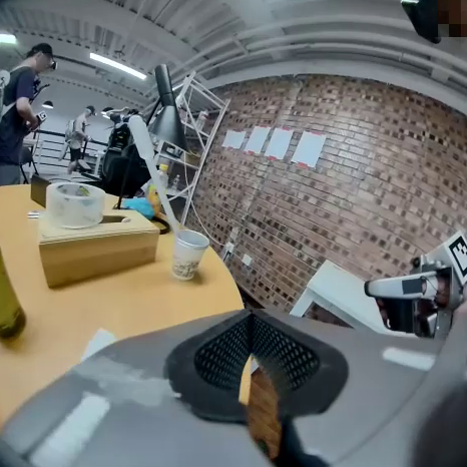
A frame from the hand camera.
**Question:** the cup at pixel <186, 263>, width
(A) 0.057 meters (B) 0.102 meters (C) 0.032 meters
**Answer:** A

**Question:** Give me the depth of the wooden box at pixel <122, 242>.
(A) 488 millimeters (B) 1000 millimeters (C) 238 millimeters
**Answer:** C

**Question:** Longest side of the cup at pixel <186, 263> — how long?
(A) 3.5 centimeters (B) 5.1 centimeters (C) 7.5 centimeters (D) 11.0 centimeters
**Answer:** D

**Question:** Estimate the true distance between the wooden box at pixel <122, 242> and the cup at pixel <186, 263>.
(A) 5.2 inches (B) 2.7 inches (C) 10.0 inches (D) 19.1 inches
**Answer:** A

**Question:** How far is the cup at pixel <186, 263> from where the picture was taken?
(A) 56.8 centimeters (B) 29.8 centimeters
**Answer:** B

